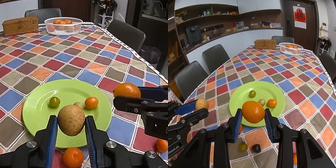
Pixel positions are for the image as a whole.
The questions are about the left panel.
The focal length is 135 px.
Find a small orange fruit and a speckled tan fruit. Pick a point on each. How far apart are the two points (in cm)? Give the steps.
Small orange fruit: pixel (92, 103), depth: about 33.5 cm
Speckled tan fruit: pixel (71, 120), depth: about 11.1 cm
Difference in the image plane: about 5.4 cm
Depth difference = 33.5 - 11.1 = 22.4 cm
Distance = sqrt(difference in the image plane^2 + depth difference^2) = sqrt(5.4^2 + 22.4^2) = 23.0 cm
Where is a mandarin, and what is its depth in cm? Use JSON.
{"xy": [73, 157], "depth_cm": 21.9}
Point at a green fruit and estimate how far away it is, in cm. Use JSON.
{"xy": [54, 102], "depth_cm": 34.1}
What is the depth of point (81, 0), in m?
2.123
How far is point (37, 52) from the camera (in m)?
0.621
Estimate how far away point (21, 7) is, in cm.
157.9
